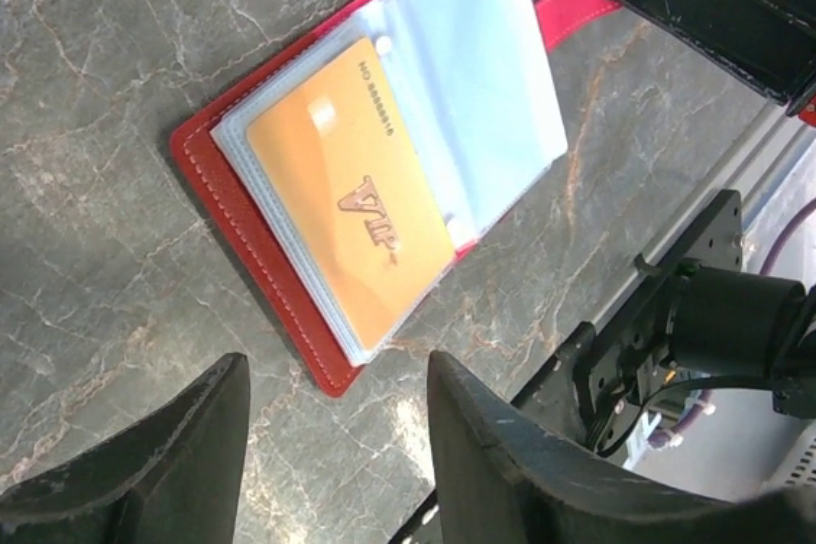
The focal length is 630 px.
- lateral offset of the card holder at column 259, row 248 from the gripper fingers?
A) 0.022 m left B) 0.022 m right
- A
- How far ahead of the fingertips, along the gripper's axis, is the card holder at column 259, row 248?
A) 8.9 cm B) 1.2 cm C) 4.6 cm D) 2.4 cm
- C
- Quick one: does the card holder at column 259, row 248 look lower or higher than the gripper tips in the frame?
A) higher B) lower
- A
